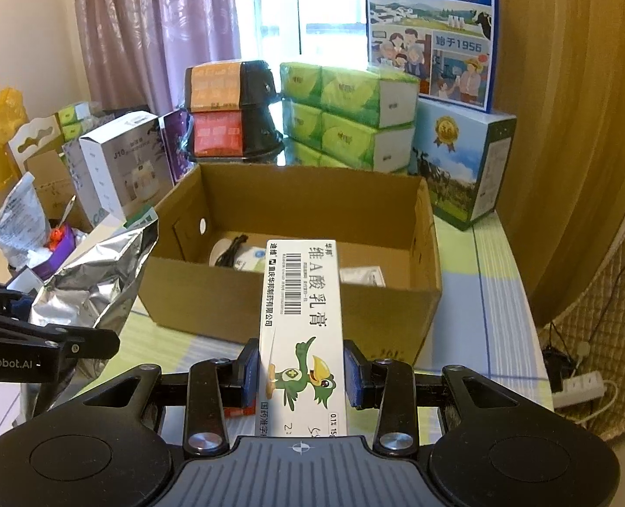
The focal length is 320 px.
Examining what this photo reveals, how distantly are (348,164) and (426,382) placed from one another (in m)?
0.485

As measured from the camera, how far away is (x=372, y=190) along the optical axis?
44.5 centimetres

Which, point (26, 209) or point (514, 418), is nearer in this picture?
point (514, 418)

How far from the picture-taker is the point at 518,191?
0.635m

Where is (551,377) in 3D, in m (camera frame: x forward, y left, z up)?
(0.584, -0.578, -0.286)

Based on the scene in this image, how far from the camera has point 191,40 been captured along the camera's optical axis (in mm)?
1253

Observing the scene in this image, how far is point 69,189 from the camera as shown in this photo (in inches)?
38.67

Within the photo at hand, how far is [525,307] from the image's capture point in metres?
0.403

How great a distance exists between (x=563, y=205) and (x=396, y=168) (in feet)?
1.594

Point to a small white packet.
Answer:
(362, 276)

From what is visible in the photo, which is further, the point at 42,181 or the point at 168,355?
the point at 42,181

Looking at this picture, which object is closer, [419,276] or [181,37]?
[419,276]

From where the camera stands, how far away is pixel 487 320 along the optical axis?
392 millimetres

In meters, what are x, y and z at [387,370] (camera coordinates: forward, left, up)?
(0.089, -0.022, -0.034)

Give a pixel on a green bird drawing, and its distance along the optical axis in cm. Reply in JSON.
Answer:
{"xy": [294, 383], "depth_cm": 12.0}

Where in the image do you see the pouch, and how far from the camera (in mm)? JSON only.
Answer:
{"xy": [96, 281], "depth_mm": 175}

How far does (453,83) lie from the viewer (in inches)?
17.84

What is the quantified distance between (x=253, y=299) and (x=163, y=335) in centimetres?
17.0

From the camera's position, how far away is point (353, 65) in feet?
1.469

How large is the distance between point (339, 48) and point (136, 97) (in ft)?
3.714
